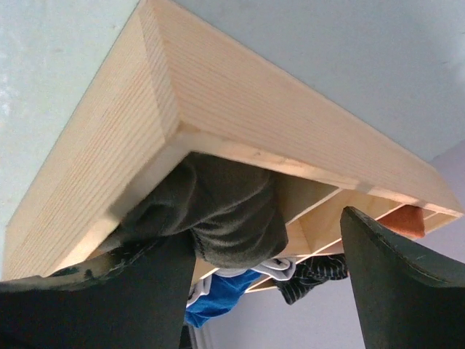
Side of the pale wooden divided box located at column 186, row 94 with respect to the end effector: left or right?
Left
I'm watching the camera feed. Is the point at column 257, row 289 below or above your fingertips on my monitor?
Below
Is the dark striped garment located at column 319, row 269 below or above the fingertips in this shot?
Below
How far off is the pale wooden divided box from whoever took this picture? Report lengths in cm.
About 7.0 cm
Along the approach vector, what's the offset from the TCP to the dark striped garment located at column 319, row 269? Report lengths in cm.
About 1.5 cm
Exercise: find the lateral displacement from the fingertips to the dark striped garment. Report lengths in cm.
3.7 cm right
